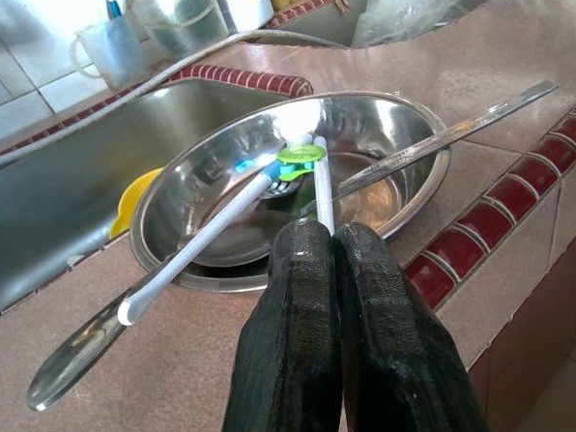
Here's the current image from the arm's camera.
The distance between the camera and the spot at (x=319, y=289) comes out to 6.9 cm.
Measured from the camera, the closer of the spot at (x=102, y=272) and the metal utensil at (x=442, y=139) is the metal utensil at (x=442, y=139).
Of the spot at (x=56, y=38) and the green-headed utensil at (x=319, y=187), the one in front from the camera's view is the green-headed utensil at (x=319, y=187).
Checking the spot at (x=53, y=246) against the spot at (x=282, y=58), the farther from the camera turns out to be the spot at (x=53, y=246).
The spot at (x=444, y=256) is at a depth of 15.4 cm.
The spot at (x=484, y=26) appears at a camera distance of 31.7 cm.
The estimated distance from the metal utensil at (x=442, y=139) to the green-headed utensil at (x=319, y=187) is 5.5 cm.
